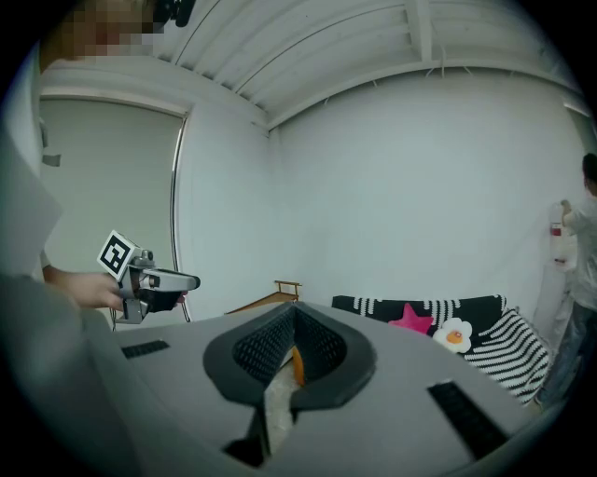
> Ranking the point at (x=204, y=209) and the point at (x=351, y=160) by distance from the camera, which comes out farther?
the point at (x=351, y=160)
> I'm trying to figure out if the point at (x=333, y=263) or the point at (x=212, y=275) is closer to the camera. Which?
the point at (x=212, y=275)
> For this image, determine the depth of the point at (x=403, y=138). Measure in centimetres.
90.7 cm
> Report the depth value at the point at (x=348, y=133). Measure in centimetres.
118.5 cm
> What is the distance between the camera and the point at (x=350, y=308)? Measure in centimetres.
115.6 cm
